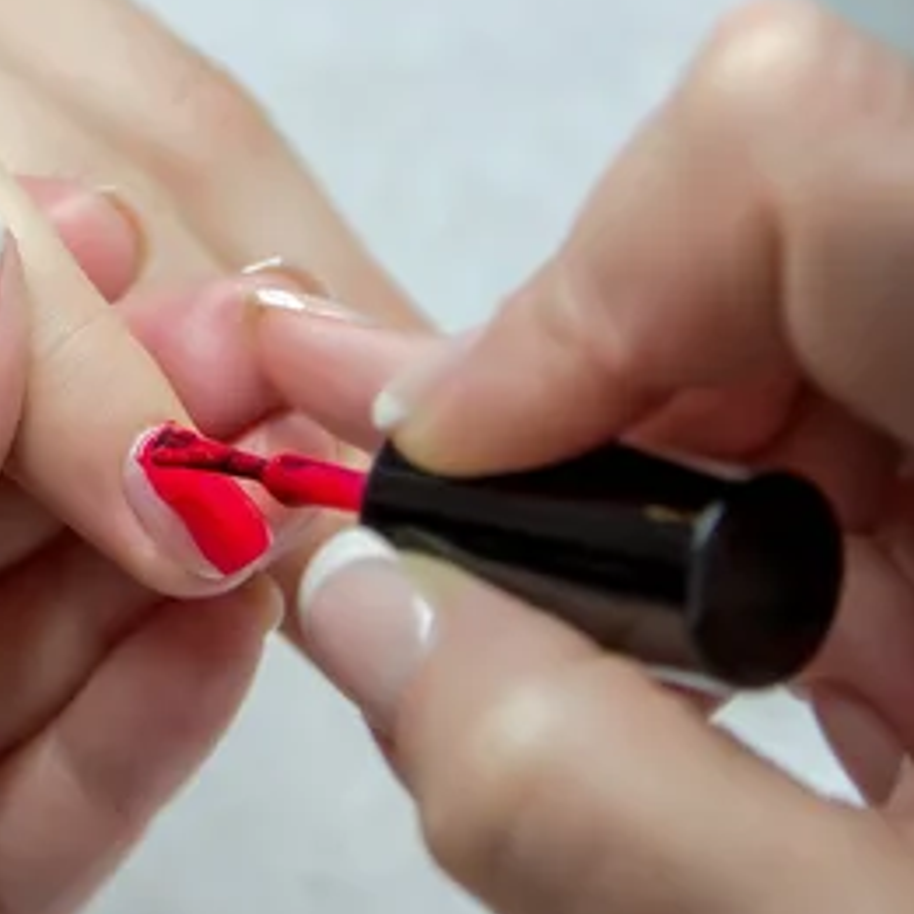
Question: The nail polish brush is how far from the camera? Measure in inches. No need to be exact. Number only.
Answer: 11

Question: From this vantage point, how far off is pixel <761, 159>? Measure in inches. No need to be exact. Number only.
Answer: 10

Question: Is the distance from the camera to pixel <639, 726> smaller than the distance from the camera to pixel <5, 103>?
Answer: yes

Question: what is distance of pixel <712, 292> to the camera
Measure in inches. No need to be exact. Number only.
Answer: 11

